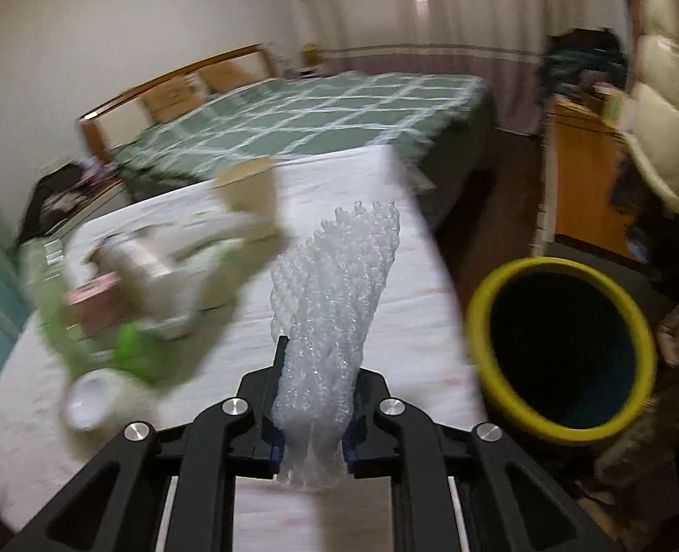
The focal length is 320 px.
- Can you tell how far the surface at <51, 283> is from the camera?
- 17.6cm
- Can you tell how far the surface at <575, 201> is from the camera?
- 61.7cm
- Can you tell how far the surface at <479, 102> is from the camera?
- 145.5cm
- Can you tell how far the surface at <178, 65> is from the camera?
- 197.5cm
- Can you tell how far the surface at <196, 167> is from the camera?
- 118.9cm
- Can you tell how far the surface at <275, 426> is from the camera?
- 7.5cm
